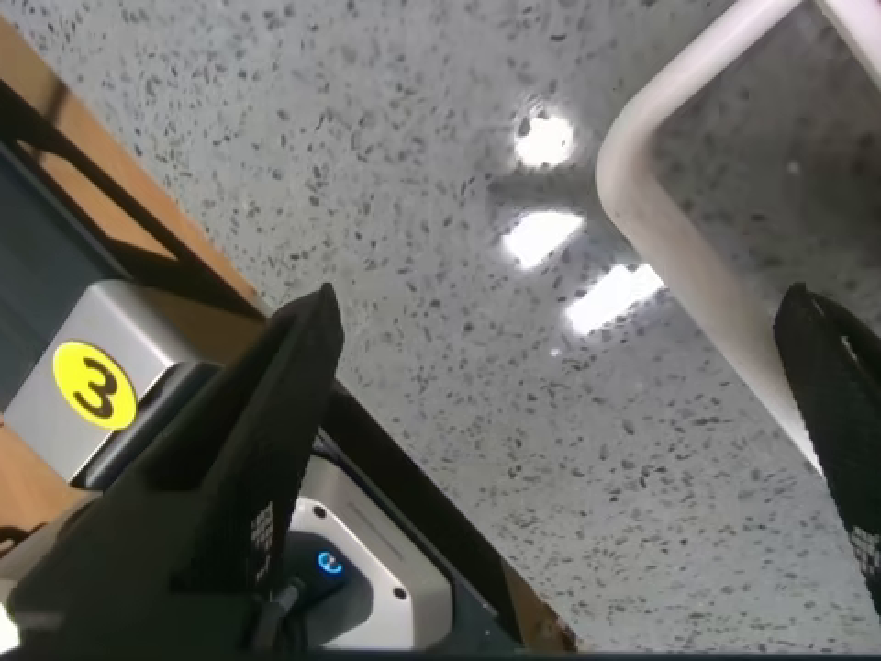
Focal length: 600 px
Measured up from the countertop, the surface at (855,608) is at 0.0 cm.
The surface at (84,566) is 12.3 cm above the countertop.
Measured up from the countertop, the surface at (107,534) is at 11.9 cm.
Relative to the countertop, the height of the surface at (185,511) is 11.3 cm.
